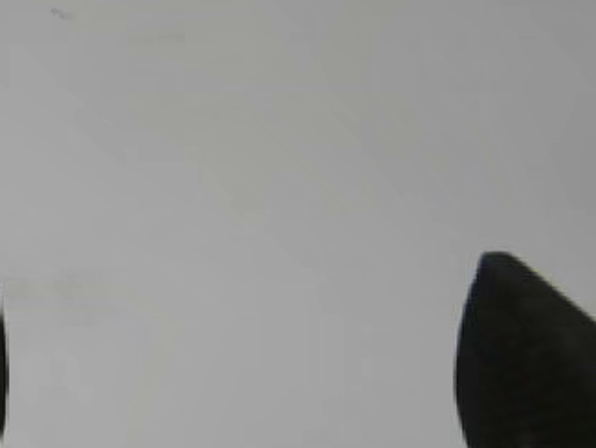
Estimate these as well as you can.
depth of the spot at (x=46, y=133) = 396mm
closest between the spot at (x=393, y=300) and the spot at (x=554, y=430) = the spot at (x=554, y=430)
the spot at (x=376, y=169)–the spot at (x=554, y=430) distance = 304mm
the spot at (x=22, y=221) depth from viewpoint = 371mm
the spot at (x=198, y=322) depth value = 352mm
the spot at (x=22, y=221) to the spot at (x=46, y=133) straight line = 47mm
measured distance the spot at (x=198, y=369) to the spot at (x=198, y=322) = 19mm
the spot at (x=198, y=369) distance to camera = 342mm
